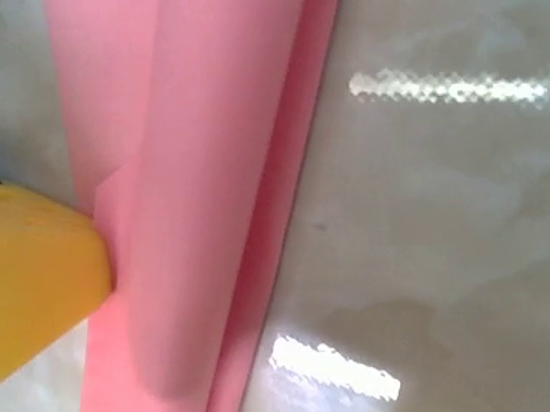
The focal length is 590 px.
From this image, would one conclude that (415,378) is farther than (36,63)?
No

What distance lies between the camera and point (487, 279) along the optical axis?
88mm

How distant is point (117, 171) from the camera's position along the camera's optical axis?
0.391ft

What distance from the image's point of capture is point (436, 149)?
8.9 cm

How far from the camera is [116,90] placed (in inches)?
4.56

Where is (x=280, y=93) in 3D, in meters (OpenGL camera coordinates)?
(0.001, 0.018, -0.097)

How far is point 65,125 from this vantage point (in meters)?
0.126

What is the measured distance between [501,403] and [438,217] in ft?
0.098

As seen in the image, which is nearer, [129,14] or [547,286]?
[547,286]

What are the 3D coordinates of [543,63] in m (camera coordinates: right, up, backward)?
(0.035, 0.018, -0.080)

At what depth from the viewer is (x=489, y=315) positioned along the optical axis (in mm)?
89

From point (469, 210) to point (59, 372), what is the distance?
0.357ft

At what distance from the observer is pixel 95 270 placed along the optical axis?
113 mm

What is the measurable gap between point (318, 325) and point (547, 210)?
42mm

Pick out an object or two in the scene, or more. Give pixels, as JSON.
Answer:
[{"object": "paper", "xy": [194, 162]}]

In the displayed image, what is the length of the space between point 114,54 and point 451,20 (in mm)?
63

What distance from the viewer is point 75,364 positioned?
0.140 metres

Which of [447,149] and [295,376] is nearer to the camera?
[447,149]
